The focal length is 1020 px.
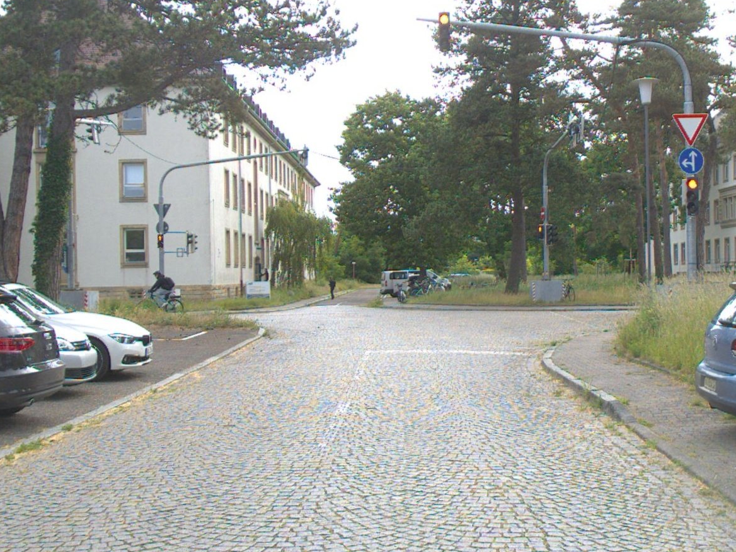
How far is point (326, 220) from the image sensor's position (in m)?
76.6

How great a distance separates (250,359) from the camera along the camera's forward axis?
19881 millimetres

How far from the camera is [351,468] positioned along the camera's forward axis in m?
8.08

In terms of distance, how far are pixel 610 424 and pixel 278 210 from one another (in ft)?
218

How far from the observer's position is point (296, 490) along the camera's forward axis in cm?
737

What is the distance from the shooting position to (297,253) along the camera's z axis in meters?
76.2

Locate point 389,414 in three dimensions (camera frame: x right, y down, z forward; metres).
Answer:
(0.23, 1.45, 11.15)

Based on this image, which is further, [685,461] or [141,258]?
[141,258]

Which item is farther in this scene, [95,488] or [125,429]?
[125,429]

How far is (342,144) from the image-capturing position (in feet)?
216

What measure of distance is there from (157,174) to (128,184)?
5.74ft

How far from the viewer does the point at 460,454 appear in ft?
28.3

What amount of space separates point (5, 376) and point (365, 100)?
58227 mm

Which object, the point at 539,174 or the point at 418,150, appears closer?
the point at 539,174

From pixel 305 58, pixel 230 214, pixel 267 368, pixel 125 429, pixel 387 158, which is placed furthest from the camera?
pixel 387 158

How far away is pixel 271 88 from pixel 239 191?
3914 cm

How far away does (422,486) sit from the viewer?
7360 mm

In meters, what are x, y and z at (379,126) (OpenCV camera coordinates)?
(0.71, -9.15, 65.56)

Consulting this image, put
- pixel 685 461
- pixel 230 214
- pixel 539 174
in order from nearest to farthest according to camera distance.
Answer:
1. pixel 685 461
2. pixel 539 174
3. pixel 230 214

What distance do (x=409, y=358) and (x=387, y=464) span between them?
33.4 feet

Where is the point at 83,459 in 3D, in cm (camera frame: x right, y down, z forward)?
(-251, 154, 924)

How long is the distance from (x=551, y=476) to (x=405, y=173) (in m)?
55.4

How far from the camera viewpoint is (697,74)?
4364 centimetres
